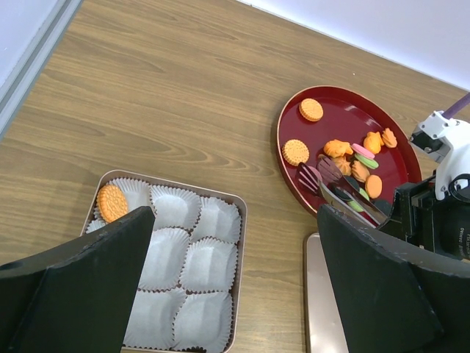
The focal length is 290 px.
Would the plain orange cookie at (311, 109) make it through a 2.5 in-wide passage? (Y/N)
Y.
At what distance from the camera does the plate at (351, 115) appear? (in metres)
Approximately 0.577 m.
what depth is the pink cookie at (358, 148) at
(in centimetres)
Approximately 51.4 cm.
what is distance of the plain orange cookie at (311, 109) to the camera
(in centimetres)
Approximately 53.3 cm.
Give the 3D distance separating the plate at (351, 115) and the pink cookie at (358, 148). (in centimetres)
Approximately 9.8 cm.
